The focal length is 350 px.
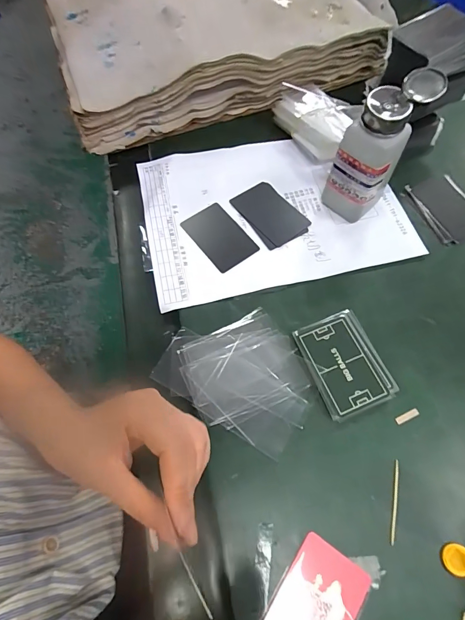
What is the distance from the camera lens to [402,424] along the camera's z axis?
31.3cm

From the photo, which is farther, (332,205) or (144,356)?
(332,205)

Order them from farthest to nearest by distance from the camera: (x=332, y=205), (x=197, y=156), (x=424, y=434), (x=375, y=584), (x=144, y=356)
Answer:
1. (x=197, y=156)
2. (x=332, y=205)
3. (x=144, y=356)
4. (x=424, y=434)
5. (x=375, y=584)

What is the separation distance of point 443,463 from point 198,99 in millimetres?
481

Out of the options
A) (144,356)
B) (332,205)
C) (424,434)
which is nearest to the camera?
(424,434)

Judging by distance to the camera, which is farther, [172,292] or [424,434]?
[172,292]

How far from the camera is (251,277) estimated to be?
378mm

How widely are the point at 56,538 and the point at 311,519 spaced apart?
0.210 metres

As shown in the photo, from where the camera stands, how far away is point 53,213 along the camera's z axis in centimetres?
143.7

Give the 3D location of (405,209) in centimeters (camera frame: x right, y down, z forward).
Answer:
(20.5, -12.1, 41.3)

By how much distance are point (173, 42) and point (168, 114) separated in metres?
0.085

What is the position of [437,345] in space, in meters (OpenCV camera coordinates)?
(0.199, 0.033, 0.340)

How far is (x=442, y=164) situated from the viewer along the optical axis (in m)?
0.442

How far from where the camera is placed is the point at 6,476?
259 mm

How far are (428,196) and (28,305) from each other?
1.281 m

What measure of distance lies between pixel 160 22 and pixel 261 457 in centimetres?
51.3

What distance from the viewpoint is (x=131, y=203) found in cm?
43.8

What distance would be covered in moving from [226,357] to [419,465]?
0.622 ft

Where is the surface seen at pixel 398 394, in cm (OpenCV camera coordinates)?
(15.3, 7.8, 32.5)

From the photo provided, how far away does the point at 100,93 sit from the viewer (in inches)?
16.72

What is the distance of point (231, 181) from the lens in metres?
0.433

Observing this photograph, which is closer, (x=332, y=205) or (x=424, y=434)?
(x=424, y=434)

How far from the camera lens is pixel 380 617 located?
0.852 ft
